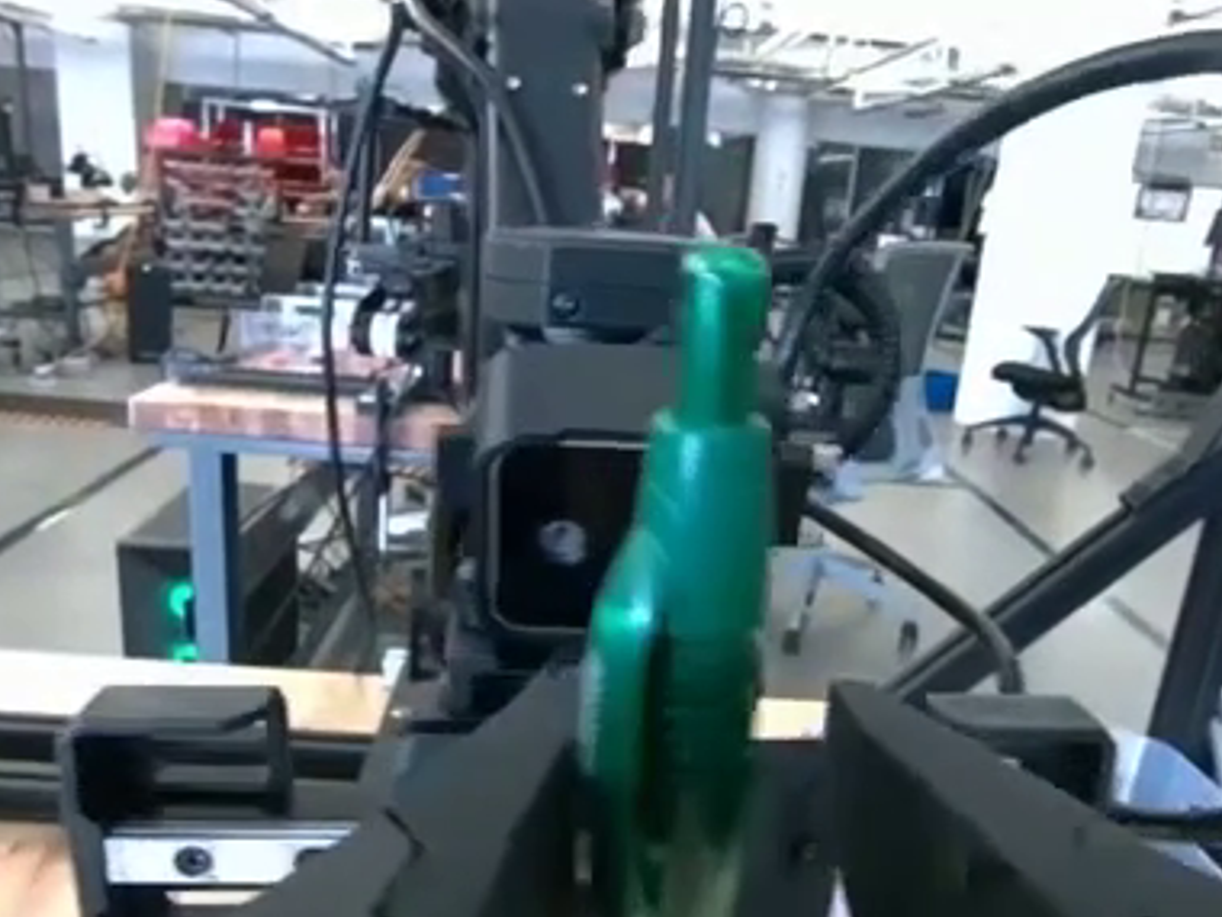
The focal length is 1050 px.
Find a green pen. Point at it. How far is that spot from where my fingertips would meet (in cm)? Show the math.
Where the fingertips would meet: pixel (721, 735), depth ≈ 11.0 cm
Green pen: pixel (683, 609), depth ≈ 8.7 cm
Forward = object depth - fingertip depth = 8.7 - 11.0 = -2.3 cm
Right of the fingertips ≈ -0.5 cm
Down from the fingertips ≈ -1.4 cm
Total distance = sqrt(forward^2 + right^2 + down^2) = sqrt((-2.3)^2 + (-0.5)^2 + (-1.4)^2) = 2.7 cm
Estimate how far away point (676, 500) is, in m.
0.09
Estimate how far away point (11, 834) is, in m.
0.50
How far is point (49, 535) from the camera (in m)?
3.24
